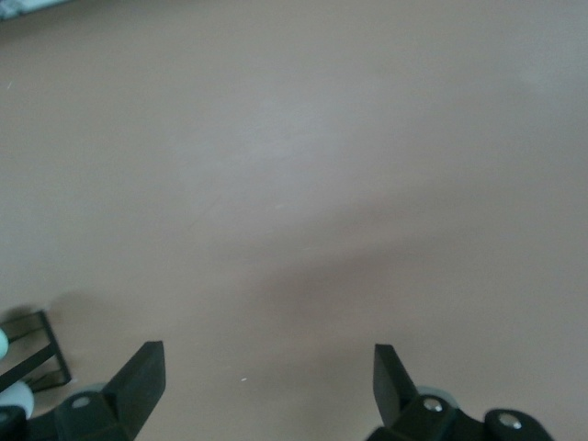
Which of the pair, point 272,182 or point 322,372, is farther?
point 322,372

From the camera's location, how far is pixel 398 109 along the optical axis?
0.54m

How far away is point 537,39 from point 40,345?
923 mm

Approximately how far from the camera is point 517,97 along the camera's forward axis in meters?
0.53

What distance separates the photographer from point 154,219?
0.56m

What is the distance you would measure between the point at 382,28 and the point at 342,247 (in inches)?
13.18

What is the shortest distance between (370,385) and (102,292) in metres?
0.47

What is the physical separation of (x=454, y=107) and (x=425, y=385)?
0.45 m

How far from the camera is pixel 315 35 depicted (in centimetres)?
52.4

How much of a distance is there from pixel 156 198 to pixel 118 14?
0.914 feet

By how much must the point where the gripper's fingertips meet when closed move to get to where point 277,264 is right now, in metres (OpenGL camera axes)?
(-0.019, -0.008, -0.407)

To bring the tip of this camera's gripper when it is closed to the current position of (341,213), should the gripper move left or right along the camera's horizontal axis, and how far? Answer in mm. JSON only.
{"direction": "right", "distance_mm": 81}

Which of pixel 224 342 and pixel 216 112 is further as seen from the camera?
pixel 224 342

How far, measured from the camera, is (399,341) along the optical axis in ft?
1.92

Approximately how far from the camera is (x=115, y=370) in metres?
0.60

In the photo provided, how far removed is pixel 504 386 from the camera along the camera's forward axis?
59.4cm

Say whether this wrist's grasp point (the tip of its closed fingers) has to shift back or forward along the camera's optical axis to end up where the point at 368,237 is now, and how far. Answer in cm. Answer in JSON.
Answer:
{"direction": "forward", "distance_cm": 39.9}

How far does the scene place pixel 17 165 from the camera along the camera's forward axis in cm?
55.5

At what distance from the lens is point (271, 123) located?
54.2cm

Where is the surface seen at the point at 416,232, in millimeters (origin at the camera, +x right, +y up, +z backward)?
(190, -17, -561)

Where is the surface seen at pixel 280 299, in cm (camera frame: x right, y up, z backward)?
(-2.5, -12.5, -57.8)

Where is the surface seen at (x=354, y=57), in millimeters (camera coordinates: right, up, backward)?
(86, 245, -527)

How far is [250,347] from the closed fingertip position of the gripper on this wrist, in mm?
457

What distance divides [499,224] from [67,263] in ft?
2.29

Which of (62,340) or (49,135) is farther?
(62,340)
